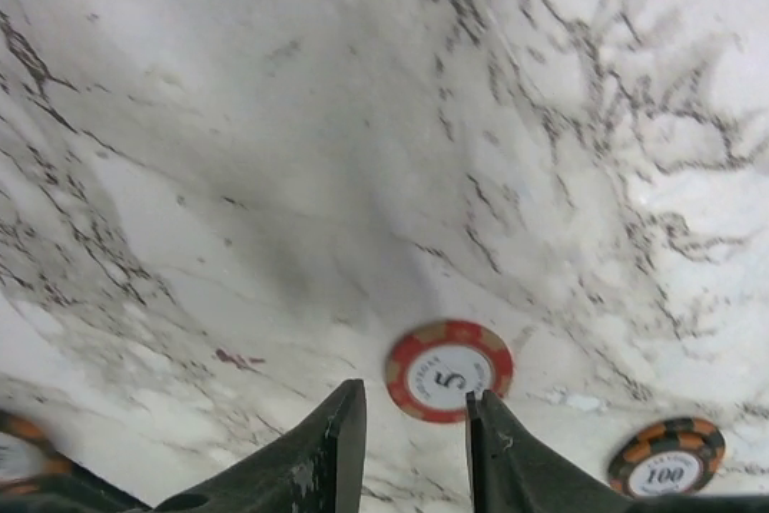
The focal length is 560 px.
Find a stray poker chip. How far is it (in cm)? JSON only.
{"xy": [446, 360], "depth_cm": 17.4}
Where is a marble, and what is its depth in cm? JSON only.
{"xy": [245, 181], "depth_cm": 13.6}
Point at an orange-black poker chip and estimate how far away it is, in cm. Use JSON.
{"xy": [19, 453], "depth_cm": 18.4}
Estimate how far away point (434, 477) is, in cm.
20.8
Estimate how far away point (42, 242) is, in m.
0.141
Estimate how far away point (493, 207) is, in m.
0.145
